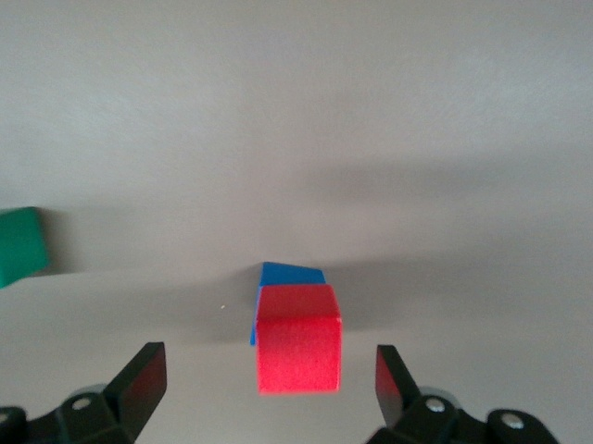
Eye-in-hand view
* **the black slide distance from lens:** not found
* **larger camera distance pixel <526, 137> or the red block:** pixel <526, 137>
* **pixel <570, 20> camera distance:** 25.6 cm
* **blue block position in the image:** <290, 275>
